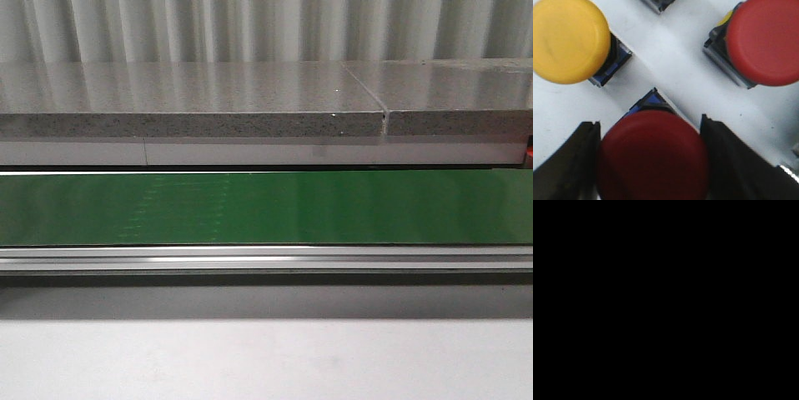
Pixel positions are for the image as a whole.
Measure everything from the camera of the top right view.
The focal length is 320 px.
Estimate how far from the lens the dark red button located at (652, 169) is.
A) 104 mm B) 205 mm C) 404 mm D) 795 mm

A

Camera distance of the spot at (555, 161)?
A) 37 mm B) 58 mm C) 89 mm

C

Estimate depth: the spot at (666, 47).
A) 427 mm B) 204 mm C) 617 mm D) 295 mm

B

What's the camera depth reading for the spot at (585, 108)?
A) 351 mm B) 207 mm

B

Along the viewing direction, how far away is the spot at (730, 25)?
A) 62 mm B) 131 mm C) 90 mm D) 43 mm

B

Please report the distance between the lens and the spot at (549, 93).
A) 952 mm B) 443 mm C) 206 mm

C

